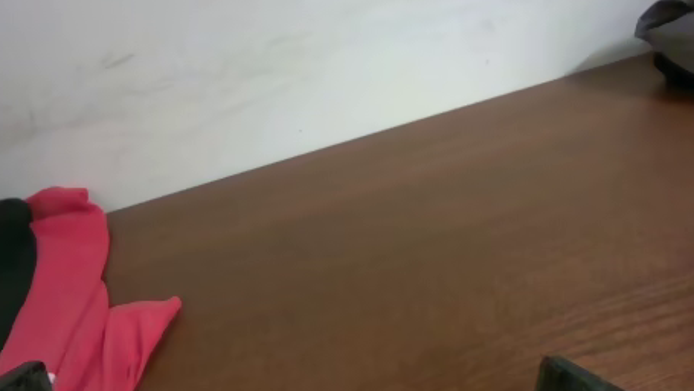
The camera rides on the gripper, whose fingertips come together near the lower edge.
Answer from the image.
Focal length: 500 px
Along the direction of approach, how far does the wrinkled fabric at (90, 339) lie ahead of the tips? about 0.226 meters
Is the wrinkled fabric at (90, 339) on the gripper's right or left side? left
